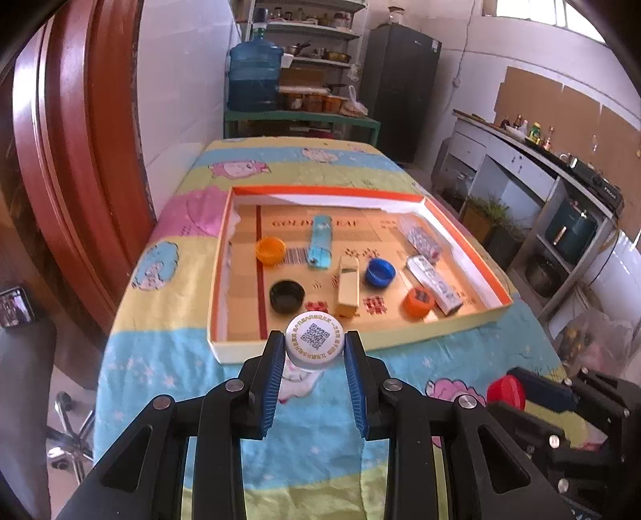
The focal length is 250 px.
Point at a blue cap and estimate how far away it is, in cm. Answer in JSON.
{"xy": [379, 275], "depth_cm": 24.9}
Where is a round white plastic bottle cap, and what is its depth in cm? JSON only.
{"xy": [315, 338], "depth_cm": 11.7}
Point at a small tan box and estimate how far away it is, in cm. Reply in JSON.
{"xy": [348, 299], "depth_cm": 20.6}
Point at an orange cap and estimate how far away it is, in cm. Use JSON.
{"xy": [419, 302], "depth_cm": 22.1}
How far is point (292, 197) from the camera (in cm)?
32.7
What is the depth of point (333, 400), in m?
0.160
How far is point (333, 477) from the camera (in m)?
0.119
